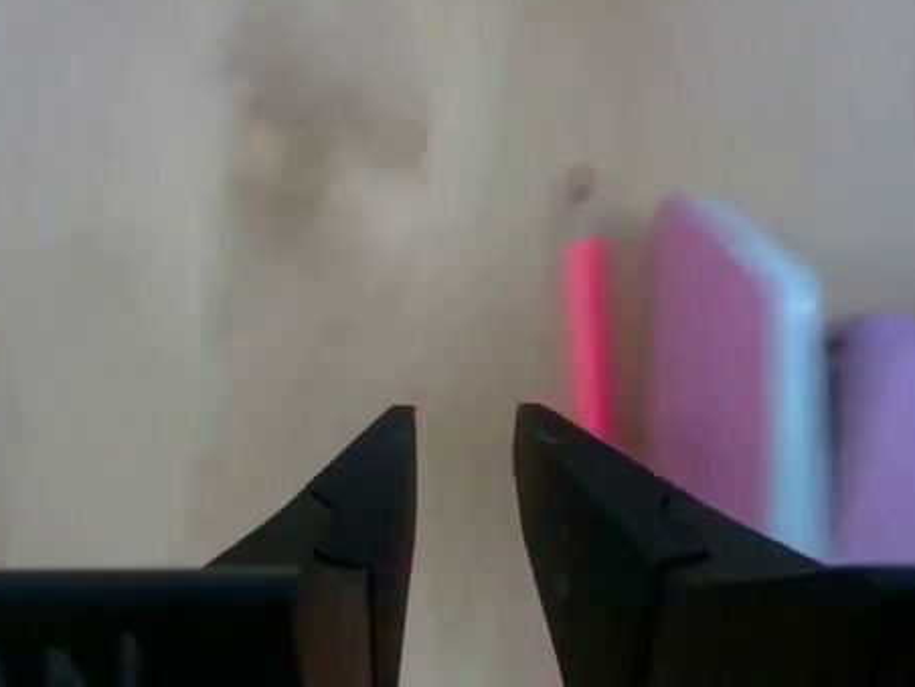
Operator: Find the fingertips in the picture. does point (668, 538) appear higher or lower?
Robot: In the picture, point (668, 538) appears lower than the fingertips.
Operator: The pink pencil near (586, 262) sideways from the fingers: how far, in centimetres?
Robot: Compared with the fingertips, the pink pencil near (586, 262) sits off to the side by 2.8 centimetres right.
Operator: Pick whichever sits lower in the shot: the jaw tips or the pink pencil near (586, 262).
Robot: In the shot, the jaw tips appear lower than the pink pencil near (586, 262).
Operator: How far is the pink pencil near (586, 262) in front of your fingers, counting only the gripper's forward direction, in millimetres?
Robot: The along-axis distance from the fingertips to the pink pencil near (586, 262) works out to 37 millimetres.
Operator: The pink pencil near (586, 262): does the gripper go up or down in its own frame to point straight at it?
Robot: For pointing at the pink pencil near (586, 262), the required vertical shift in the end effector's frame is up.
